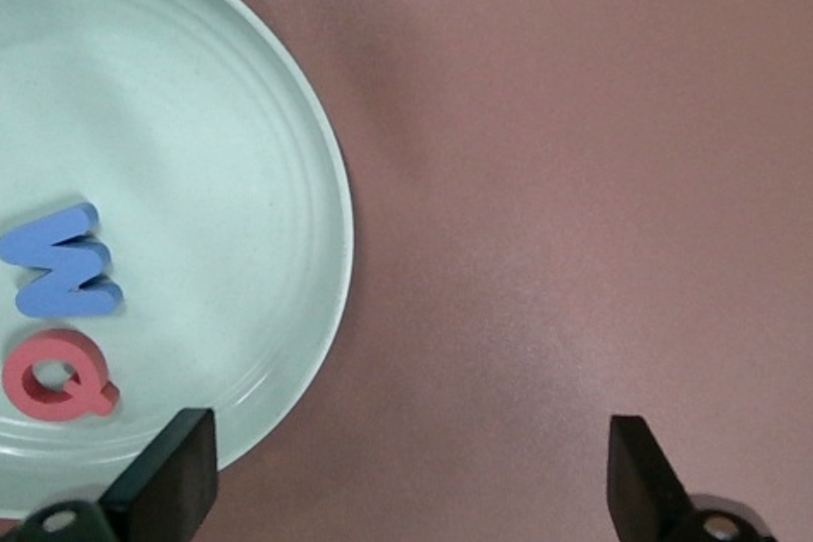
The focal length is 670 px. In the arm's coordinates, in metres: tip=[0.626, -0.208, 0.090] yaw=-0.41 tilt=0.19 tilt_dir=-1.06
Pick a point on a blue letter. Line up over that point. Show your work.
Blue letter: at (50, 243)
Where the gripper would land: (390, 307)
Gap right in the picture ≈ -0.112 m
Gap up in the picture ≈ 0.036 m
Picture right, in the arm's axes = (cos(yaw), sin(yaw)) = (cos(-0.41), sin(-0.41)) = (0.917, -0.399)
Picture up, in the arm's axes = (-sin(yaw), cos(yaw)) = (0.399, 0.917)
Move = gap right × picture right + gap up × picture up = -0.112 × (0.917, -0.399) + 0.036 × (0.399, 0.917) = (-0.088, 0.078) m
Target = tip + move = (0.626, -0.208) + (-0.088, 0.078) = (0.538, -0.130) m
Length of the move = √((-0.088)² + 0.078²) = 0.118 m
Lined up already (within 0.02 m)? 0.118 ≥ 0.02, so no
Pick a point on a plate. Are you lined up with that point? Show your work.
Plate: at (81, 67)
Where the gripper would land: (390, 307)
Gap right in the picture ≈ -0.099 m
Gap up in the picture ≈ 0.092 m
Picture right, in the arm's axes = (cos(yaw), sin(yaw)) = (cos(-0.41), sin(-0.41)) = (0.917, -0.399)
Picture up, in the arm's axes = (-sin(yaw), cos(yaw)) = (0.399, 0.917)
Move = gap right × picture right + gap up × picture up = -0.099 × (0.917, -0.399) + 0.092 × (0.399, 0.917) = (-0.054, 0.124) m
Target = tip + move = (0.626, -0.208) + (-0.054, 0.124) = (0.572, -0.084) m
Length of the move = √((-0.054)² + 0.124²) = 0.135 m
Lined up (within 0.02 m)? 0.135 ≥ 0.02, so no
